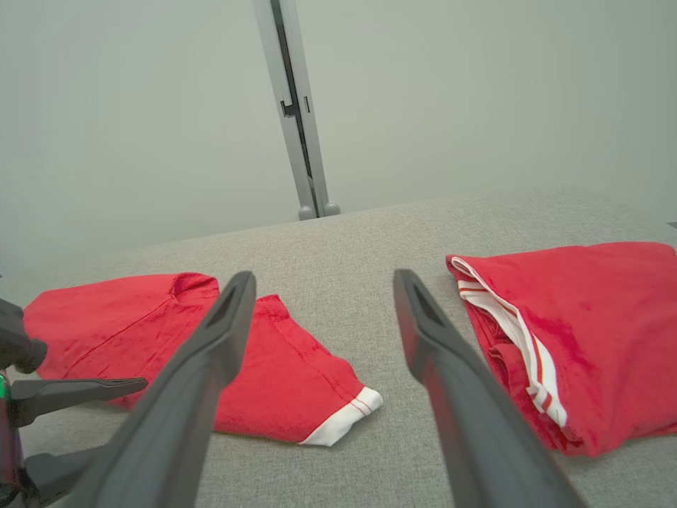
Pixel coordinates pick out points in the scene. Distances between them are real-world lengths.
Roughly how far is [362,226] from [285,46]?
499 mm

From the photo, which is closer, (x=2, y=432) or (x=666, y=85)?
(x=2, y=432)

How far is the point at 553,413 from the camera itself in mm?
201

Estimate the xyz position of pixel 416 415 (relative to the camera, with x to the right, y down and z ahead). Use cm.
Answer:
(5.4, 11.3, 24.7)

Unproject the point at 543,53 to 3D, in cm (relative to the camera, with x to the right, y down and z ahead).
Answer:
(43.4, -42.4, 75.3)

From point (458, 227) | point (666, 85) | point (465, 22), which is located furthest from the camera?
point (666, 85)

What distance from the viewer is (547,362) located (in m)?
0.23

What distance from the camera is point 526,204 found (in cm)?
49.1

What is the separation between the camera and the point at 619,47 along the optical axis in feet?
2.45

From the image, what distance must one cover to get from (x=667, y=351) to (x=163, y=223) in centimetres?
99.0

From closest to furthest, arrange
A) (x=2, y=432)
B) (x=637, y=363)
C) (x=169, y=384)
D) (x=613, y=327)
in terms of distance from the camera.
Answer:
(x=169, y=384) → (x=2, y=432) → (x=637, y=363) → (x=613, y=327)

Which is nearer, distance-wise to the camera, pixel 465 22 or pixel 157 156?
pixel 465 22

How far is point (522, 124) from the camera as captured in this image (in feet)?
2.71

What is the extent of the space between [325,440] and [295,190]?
73.6 cm

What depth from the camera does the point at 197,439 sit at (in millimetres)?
64

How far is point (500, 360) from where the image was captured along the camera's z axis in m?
0.27

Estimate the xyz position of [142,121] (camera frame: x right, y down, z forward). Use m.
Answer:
(-0.466, -0.318, 0.789)

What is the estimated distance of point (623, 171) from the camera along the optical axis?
88.6 centimetres

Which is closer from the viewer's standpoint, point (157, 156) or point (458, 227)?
point (458, 227)

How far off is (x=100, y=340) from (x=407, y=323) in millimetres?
305

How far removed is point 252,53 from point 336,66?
18.5 centimetres

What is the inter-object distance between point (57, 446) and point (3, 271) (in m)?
1.09

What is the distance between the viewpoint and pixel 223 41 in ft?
2.37
